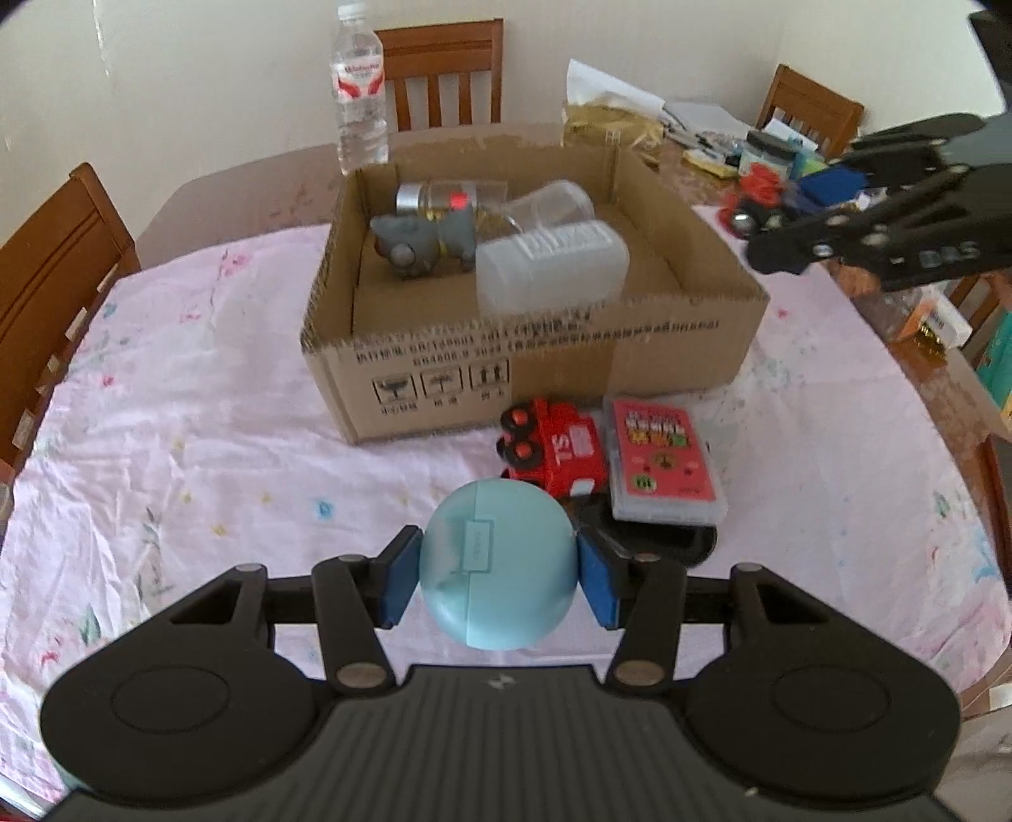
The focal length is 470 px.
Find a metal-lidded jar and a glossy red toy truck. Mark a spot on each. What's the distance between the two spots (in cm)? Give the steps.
Metal-lidded jar: at (436, 200), depth ≈ 34.4 cm
Glossy red toy truck: at (551, 445), depth ≈ 23.0 cm
Difference in the image plane ≈ 20.4 cm
Depth difference = 34.4 - 23.0 = 11.4 cm
Distance = √(difference in the image plane² + depth difference²) = √(20.4² + 11.4²) = 23.4 cm
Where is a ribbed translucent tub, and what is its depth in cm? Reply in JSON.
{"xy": [551, 272], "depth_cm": 24.3}
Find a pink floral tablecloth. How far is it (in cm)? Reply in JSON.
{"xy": [190, 392], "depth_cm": 28.0}
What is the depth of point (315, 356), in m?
0.202
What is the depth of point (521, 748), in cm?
4.6
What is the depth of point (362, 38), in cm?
35.9
